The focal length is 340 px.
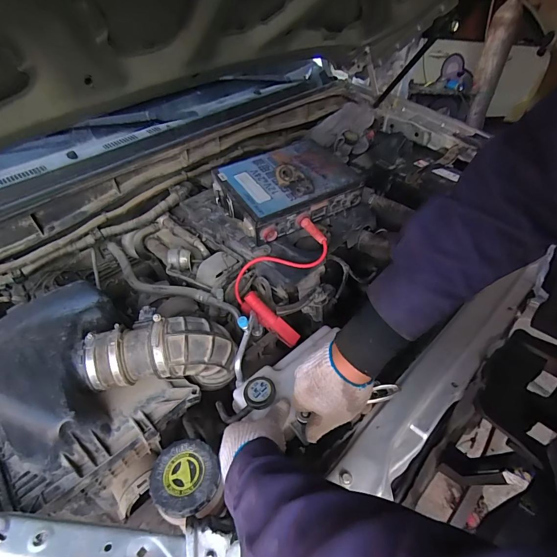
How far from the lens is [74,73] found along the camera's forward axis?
0.514m

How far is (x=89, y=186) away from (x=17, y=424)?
1.570ft

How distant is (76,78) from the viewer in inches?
20.67

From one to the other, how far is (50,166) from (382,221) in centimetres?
77.0

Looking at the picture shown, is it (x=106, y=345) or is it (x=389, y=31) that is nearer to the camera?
(x=106, y=345)

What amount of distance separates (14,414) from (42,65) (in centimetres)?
48.7

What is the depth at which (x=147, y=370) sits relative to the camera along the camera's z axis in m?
0.518

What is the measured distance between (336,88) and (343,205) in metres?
0.610

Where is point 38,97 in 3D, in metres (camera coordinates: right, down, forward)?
(-0.384, -0.290, 0.537)

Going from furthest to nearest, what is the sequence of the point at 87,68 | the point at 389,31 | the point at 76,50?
the point at 389,31, the point at 87,68, the point at 76,50

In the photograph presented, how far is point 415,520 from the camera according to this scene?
0.212m

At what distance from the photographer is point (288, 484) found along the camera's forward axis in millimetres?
296

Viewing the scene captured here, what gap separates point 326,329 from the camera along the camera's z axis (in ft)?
2.081

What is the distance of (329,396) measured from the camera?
1.313 feet

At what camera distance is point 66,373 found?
47.4 cm

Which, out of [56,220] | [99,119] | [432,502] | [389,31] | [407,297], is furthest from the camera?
[432,502]

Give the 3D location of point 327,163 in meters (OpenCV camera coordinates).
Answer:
(0.117, -0.273, 0.796)

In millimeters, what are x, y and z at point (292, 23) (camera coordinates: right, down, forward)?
(31, -565, 744)

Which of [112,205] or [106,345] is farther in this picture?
[112,205]

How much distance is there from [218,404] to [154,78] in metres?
0.623

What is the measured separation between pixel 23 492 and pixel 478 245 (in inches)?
24.91

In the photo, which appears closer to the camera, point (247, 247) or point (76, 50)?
point (76, 50)

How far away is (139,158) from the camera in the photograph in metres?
0.767
